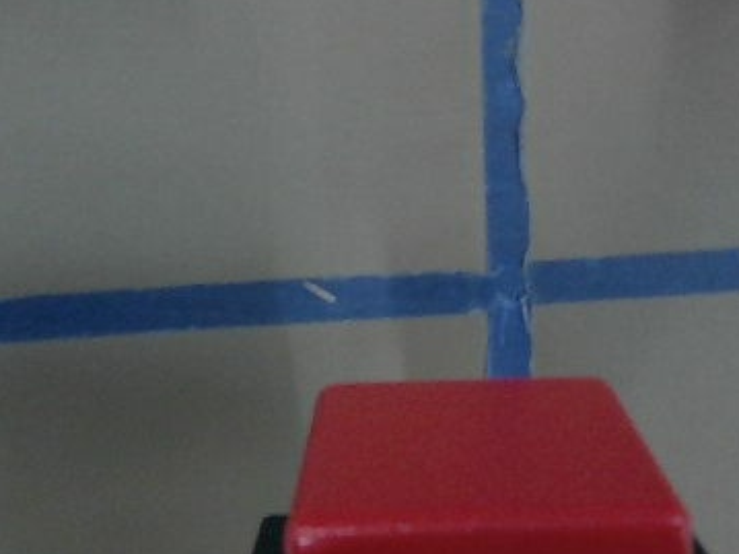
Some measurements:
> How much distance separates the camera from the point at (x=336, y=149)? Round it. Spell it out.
Eight inches.
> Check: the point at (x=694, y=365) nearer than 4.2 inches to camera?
Nope.
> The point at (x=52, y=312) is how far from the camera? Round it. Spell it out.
Eight inches.
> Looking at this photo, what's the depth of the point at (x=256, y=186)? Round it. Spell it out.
Eight inches.
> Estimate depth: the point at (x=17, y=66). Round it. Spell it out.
Eight inches.
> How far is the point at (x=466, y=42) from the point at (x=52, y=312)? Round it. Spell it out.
Four inches.
